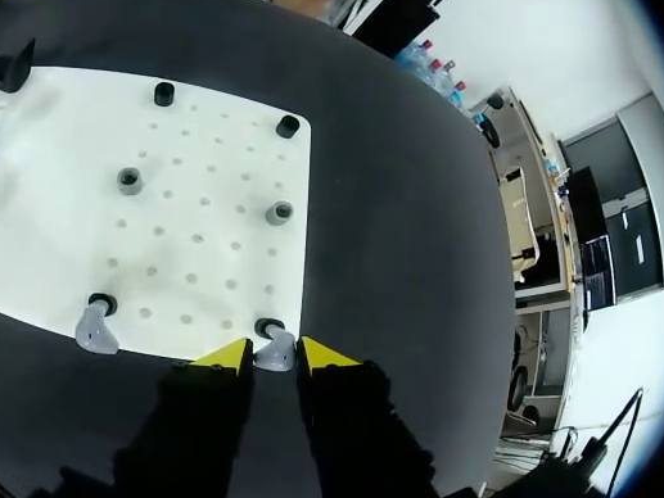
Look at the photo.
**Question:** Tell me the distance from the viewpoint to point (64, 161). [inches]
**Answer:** 3.2 inches

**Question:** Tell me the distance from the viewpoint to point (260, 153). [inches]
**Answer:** 5.9 inches

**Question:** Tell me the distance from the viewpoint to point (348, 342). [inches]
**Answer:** 6.5 inches

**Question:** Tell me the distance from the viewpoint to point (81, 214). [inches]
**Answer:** 3.4 inches

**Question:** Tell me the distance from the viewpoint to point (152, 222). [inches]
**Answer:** 4.3 inches

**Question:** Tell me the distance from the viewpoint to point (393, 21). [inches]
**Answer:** 43.2 inches

